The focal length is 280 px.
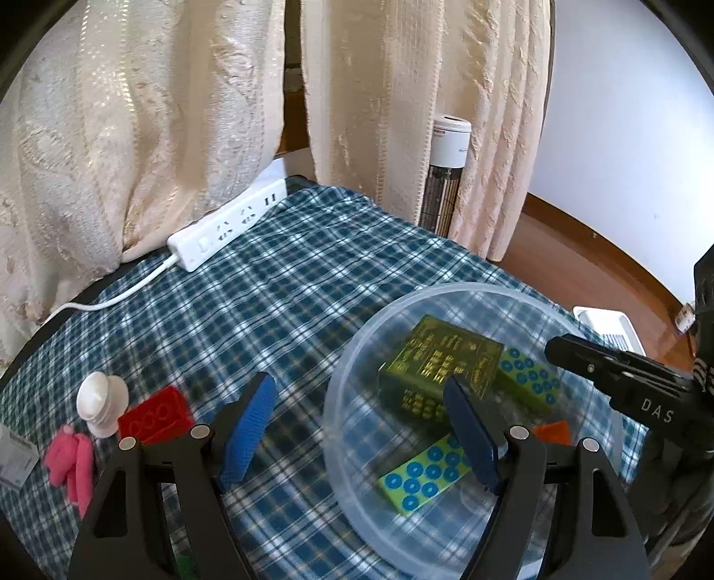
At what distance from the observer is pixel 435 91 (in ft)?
1.055

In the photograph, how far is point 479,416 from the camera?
81 millimetres

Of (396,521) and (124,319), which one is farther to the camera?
(124,319)

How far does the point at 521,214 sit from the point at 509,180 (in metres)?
1.192

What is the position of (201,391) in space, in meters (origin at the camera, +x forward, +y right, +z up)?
(0.183, -0.122, -0.069)

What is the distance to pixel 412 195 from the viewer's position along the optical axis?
0.468 meters

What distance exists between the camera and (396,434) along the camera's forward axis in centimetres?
16.8

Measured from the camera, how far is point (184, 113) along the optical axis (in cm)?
23.6

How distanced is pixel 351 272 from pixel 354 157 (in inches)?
11.45

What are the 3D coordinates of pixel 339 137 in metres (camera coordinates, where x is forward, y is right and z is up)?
(0.429, -0.033, 0.296)

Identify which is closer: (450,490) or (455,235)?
(450,490)

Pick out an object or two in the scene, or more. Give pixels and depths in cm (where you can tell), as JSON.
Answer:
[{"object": "white knob", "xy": [101, 402]}, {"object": "dark green box", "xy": [437, 370], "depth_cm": 15.6}, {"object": "white power strip", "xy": [228, 228], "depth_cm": 30.5}, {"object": "pink toy", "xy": [74, 464]}, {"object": "clear plastic bowl", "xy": [339, 379]}, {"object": "red brick", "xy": [154, 415], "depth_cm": 14.5}]

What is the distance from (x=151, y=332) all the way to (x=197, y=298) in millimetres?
63

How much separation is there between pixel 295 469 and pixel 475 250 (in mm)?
1276

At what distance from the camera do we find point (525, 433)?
6.9cm

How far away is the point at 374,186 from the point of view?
47.4cm

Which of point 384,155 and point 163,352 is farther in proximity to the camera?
point 384,155

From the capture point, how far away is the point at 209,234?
0.929 ft
